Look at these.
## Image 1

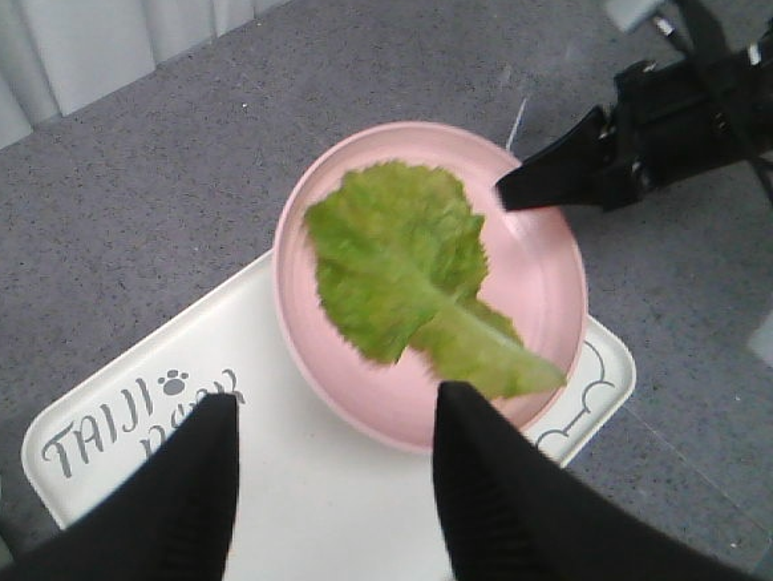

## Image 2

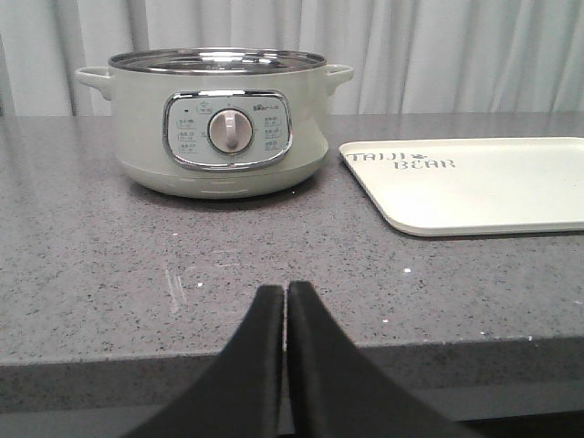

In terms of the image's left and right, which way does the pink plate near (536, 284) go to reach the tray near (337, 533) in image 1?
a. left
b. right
a. left
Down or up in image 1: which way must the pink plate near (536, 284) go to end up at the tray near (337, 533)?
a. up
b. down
b. down
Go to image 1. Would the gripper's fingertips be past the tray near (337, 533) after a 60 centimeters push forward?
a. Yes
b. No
a. Yes
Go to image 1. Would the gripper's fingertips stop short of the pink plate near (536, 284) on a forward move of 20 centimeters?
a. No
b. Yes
b. Yes
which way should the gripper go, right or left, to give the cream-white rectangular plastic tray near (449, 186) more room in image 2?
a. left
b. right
a. left
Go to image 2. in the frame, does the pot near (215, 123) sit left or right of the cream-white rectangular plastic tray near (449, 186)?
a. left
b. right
a. left
